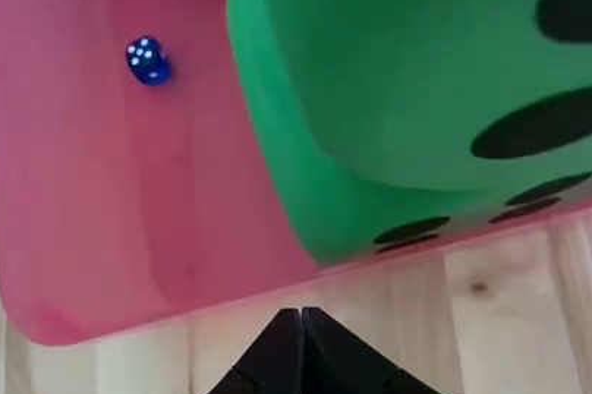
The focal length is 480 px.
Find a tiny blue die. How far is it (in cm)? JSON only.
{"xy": [147, 59], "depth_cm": 18.9}
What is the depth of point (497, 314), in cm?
15.3
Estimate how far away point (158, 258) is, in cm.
18.5
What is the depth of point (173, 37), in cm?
20.1
